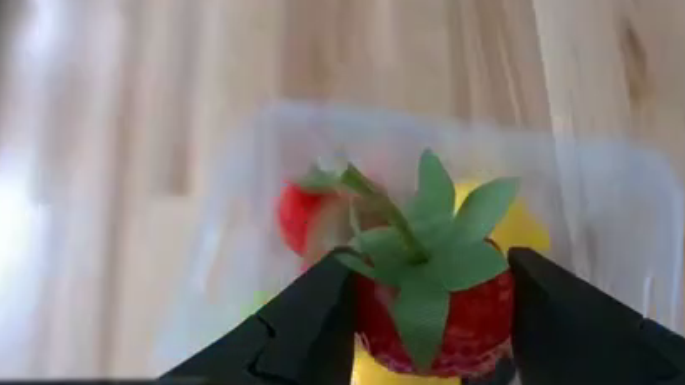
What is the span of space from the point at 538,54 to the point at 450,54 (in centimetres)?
5.3

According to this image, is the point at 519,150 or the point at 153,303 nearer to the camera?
the point at 519,150

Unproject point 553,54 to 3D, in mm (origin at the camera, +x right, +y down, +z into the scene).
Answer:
(127, -83, 316)

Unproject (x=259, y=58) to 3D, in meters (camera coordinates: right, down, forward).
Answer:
(-0.054, -0.088, 0.361)

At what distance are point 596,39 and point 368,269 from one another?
0.933ft

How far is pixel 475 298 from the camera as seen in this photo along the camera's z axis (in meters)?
0.093

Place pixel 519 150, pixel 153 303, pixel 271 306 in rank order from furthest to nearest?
pixel 153 303 → pixel 519 150 → pixel 271 306

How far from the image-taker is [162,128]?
1.204 feet

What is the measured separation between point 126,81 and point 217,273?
15.6cm

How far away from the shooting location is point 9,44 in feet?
1.423

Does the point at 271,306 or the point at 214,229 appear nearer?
the point at 271,306

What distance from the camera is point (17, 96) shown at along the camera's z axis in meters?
0.416

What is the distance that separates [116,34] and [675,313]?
1.310 ft

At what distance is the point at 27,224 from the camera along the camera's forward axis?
0.379m

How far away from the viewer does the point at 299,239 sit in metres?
0.298

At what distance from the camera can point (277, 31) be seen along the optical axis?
36.4 cm

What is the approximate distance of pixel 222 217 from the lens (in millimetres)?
336

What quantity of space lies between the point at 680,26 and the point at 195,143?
30.7 centimetres

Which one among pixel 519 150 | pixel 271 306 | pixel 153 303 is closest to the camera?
pixel 271 306

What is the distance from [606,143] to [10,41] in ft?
1.423

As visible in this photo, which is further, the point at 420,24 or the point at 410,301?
the point at 420,24

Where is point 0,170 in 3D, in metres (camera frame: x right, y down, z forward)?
(-0.236, -0.015, 0.398)

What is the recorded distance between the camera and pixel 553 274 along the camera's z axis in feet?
0.293
